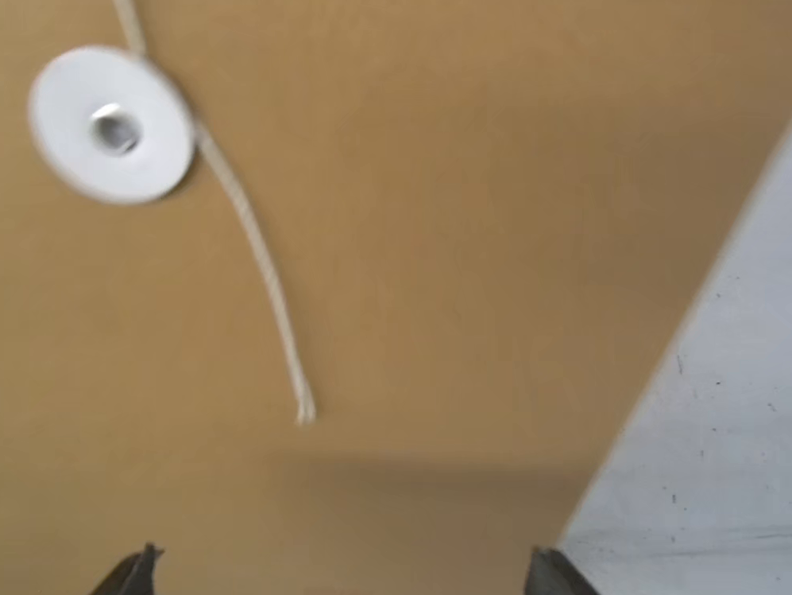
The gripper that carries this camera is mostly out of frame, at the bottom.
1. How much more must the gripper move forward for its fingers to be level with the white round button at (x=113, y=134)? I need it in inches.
1.1 in.
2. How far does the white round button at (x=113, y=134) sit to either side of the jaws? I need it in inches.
Left: 1.5 in.
